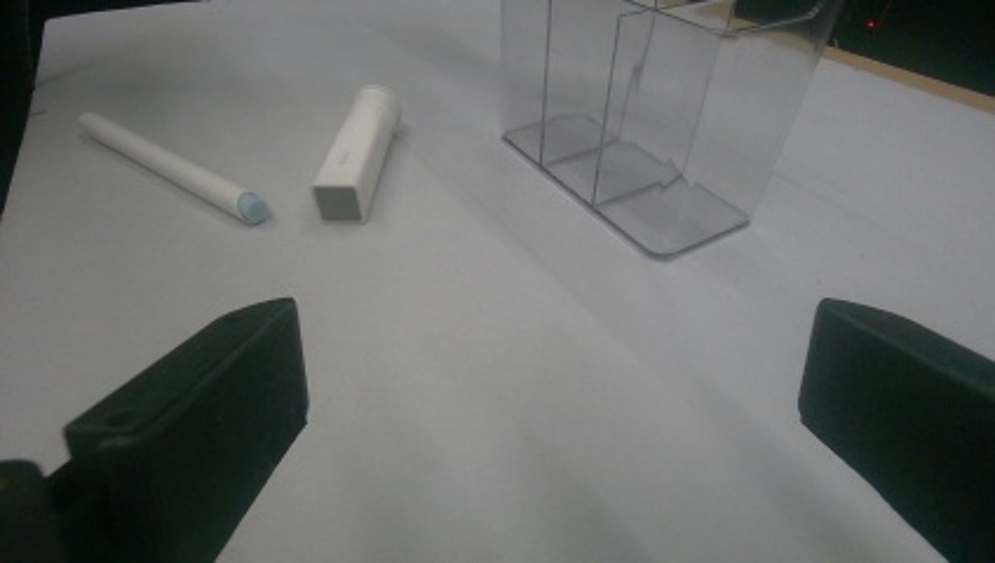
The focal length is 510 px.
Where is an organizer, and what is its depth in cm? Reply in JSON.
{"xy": [653, 87], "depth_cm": 17.1}
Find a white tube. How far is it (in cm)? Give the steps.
Pixel: (346, 179)
Opposite edges: (332, 146), (381, 162)
Size in the image = sqrt((381 - 332)^2 + (162 - 146)^2) = 52 px
Physical size ≈ 2.2 cm
Depth = focal length * physical size / size in the image = 510 * 2.2 / 52 = 21.6 cm
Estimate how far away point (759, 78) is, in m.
0.163
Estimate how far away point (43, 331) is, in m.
0.170
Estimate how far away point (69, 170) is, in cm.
24.7
